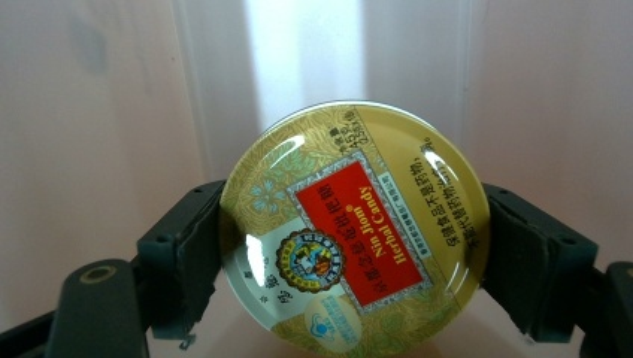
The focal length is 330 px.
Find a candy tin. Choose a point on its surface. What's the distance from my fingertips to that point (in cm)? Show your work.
Where the fingertips would meet: at (341, 197), depth ≈ 11.2 cm
Candy tin: at (354, 205), depth ≈ 6.9 cm
Ahead = object depth − fingertip depth = 6.9 − 11.2 = -4.3 cm
Right of the fingertips ≈ -0.1 cm
Down from the fingertips ≈ -0.1 cm
Distance = √(ahead² + right² + down²) = √((-4.3)² + (-0.1)² + (-0.1)²) = 4.3 cm
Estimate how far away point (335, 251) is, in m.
0.072
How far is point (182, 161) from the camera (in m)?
0.181
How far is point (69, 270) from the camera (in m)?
0.204
